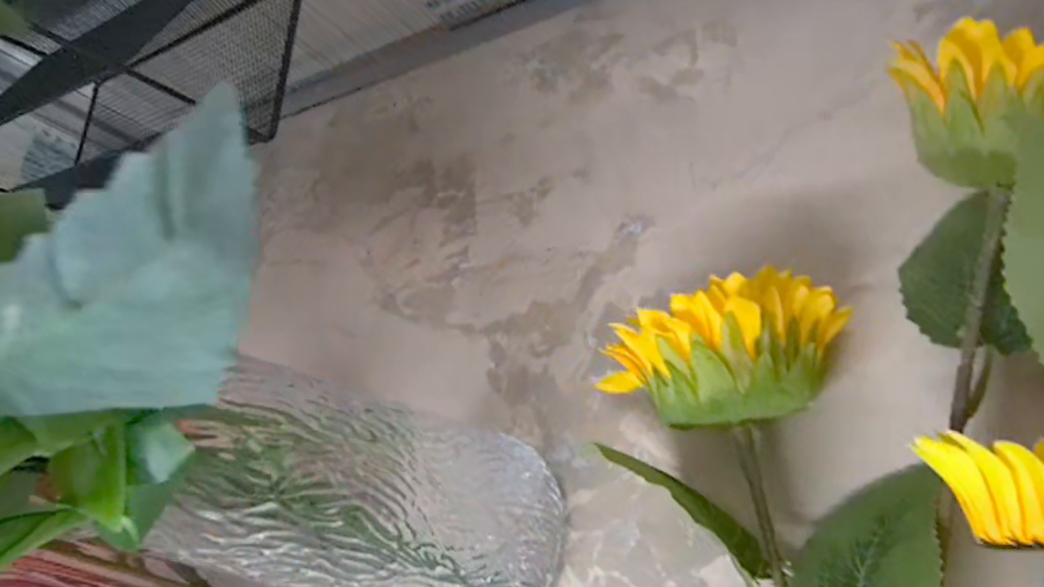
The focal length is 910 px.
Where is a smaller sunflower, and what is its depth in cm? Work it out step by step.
Position in the image: (722, 359)
Edge pixels: (711, 280), (739, 424)
Apparent size = sqrt((739 - 711)^2 + (424 - 280)^2) = 147 px
Physical size ≈ 5.0 cm
Distance = focal length * physical size / apparent size = 910 * 5.0 / 147 = 31.0 cm
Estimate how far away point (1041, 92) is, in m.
0.28
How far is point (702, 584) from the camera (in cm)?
35.2
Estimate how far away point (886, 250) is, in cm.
35.3
